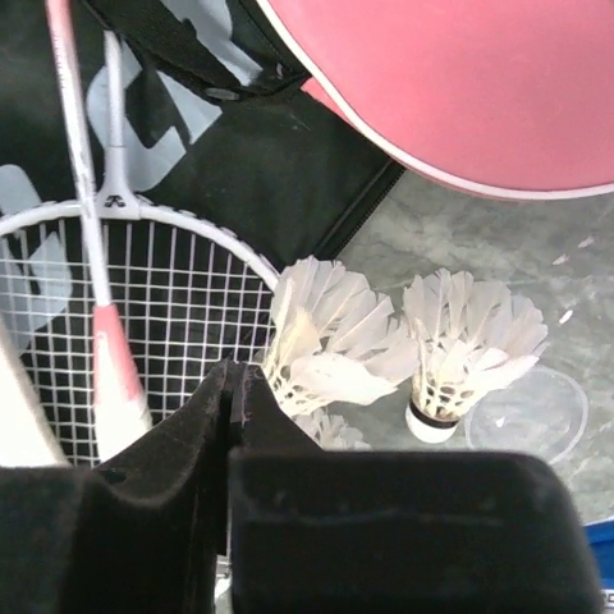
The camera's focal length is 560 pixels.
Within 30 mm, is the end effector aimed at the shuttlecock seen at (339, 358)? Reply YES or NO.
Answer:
NO
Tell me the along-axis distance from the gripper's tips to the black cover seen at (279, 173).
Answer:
121 mm
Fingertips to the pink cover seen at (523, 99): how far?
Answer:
136 mm
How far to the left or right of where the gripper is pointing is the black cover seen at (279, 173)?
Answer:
right by 13 mm
